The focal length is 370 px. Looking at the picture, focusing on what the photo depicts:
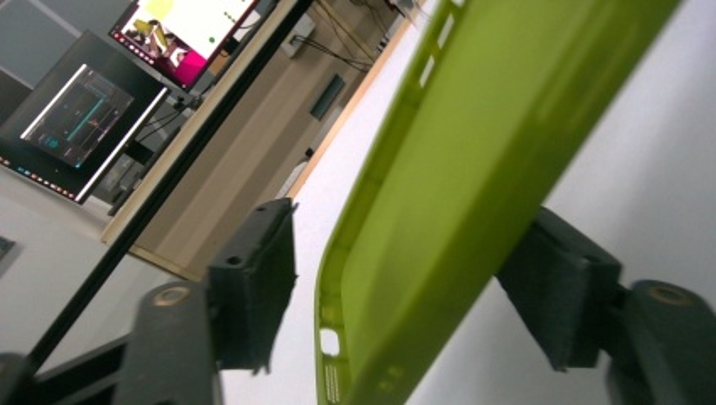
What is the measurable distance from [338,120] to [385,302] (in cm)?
45.4

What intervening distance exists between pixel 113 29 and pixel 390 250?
187.2 centimetres

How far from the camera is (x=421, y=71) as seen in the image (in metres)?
0.135

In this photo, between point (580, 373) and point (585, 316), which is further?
point (580, 373)

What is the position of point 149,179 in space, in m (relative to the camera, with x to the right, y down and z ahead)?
(-0.722, -0.079, 1.256)

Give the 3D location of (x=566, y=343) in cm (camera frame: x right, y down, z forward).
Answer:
(4.1, 2.8, 7.1)

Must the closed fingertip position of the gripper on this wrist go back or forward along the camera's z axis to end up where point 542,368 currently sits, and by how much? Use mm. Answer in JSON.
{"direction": "forward", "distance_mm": 24}

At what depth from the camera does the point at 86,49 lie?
1444 millimetres

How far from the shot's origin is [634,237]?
0.460 feet

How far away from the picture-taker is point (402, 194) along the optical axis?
105 mm

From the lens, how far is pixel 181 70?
1.617 metres

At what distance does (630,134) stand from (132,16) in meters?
1.860

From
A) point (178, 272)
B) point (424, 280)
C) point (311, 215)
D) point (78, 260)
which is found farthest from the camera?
point (178, 272)

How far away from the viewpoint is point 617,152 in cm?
16.6

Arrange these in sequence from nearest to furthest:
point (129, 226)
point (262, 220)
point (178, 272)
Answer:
point (262, 220) < point (129, 226) < point (178, 272)

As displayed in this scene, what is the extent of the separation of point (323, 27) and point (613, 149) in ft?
4.993

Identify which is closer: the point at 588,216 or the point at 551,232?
the point at 551,232

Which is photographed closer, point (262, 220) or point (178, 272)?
point (262, 220)

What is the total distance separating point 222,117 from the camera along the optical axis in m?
1.036

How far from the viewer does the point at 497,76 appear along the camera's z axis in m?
0.090

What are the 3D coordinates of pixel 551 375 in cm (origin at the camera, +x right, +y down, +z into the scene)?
(7.1, 6.4, 13.4)

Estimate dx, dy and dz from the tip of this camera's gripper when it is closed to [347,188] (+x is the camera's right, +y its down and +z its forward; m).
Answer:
(-0.021, -0.021, 0.235)

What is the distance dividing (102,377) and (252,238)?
0.125 ft

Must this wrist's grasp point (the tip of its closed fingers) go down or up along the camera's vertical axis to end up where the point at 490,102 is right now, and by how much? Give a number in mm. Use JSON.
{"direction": "up", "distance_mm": 32}

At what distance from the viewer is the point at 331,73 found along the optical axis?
1546 mm

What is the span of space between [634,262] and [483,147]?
95 millimetres

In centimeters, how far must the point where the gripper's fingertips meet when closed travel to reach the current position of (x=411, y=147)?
2.7
